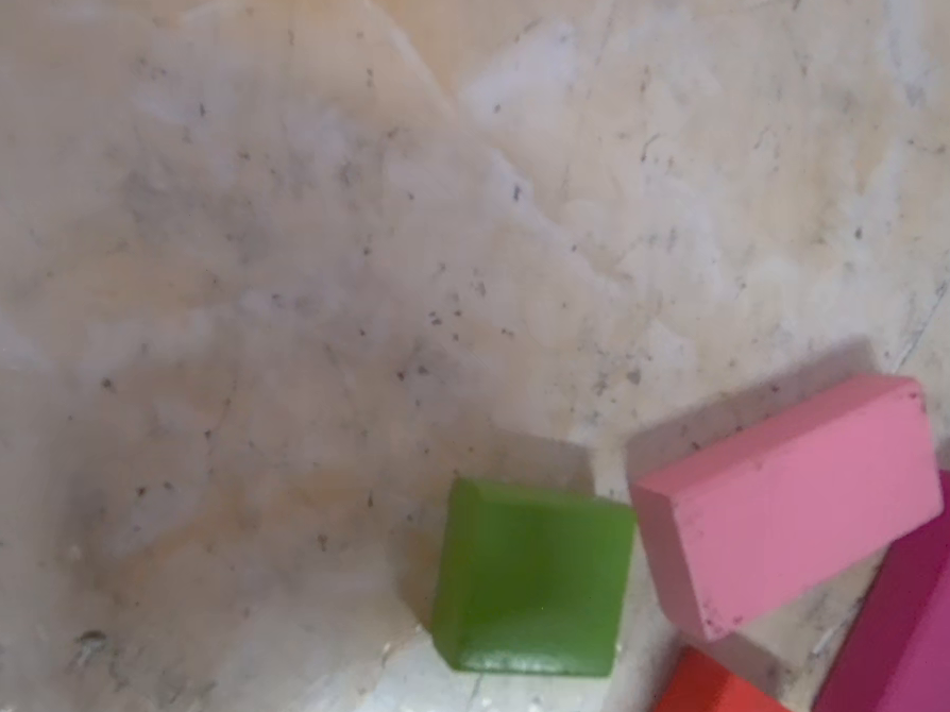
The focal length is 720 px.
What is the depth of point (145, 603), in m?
0.118
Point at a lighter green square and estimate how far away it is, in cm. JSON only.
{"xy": [531, 577], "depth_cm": 12.2}
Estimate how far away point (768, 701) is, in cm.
13.9
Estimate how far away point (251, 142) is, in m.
0.116
